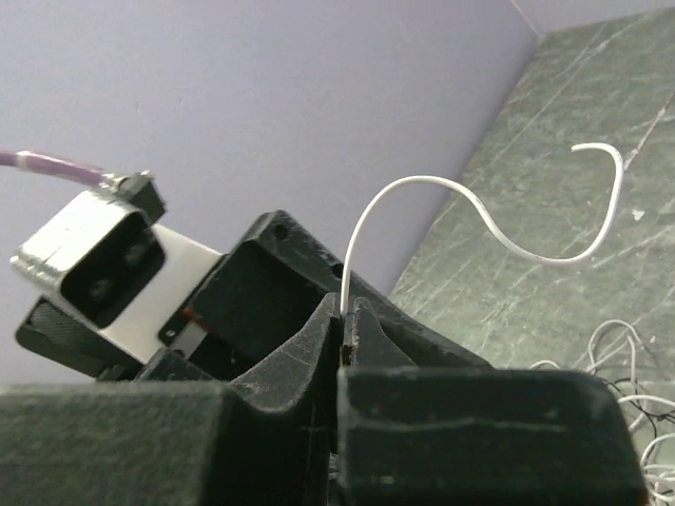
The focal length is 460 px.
The spot at pixel (446, 326) sits sixty-one centimetres from the camera.
As far as I can tell, the spot at pixel (179, 281) is twenty-one centimetres from the camera.
The depth at the spot at pixel (540, 210) is fifty-six centimetres.
The spot at pixel (156, 453) and the spot at pixel (179, 281) are eighteen centimetres apart.
The spot at pixel (59, 352) sits twenty-six centimetres from the camera.
The spot at pixel (399, 256) appears at a camera distance of seventy-six centimetres.
From the viewpoint of this photo, the spot at pixel (156, 453) is three centimetres away.
